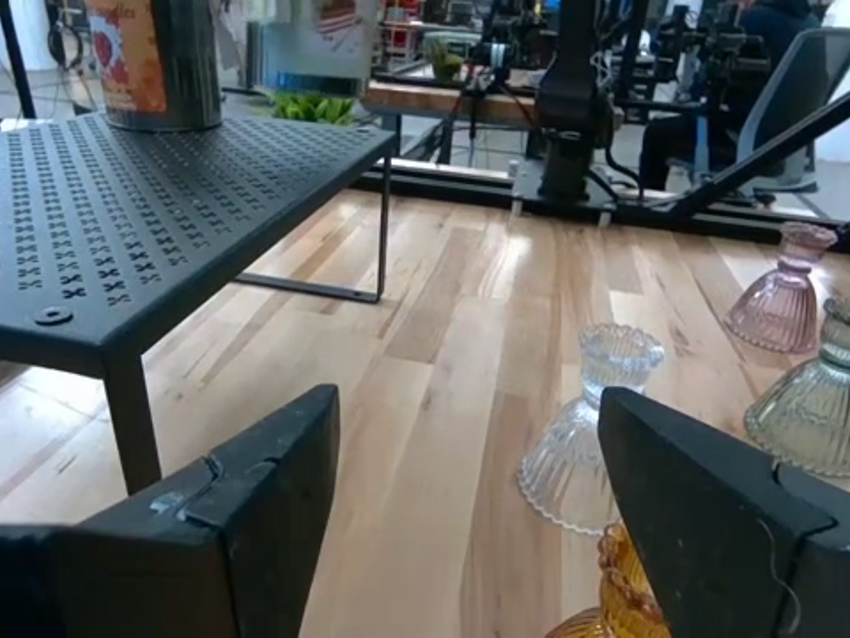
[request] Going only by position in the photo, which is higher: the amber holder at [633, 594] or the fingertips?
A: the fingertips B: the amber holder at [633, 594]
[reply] A: the fingertips
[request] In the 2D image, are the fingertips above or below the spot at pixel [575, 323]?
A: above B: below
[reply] B: below
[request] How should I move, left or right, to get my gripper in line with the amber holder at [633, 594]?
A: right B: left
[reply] A: right
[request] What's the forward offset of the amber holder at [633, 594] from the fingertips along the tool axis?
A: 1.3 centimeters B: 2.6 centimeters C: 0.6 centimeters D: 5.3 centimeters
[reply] B: 2.6 centimeters
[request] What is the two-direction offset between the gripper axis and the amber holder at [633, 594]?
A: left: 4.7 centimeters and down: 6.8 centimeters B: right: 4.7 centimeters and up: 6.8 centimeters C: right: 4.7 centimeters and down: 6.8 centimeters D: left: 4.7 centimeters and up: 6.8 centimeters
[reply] C: right: 4.7 centimeters and down: 6.8 centimeters
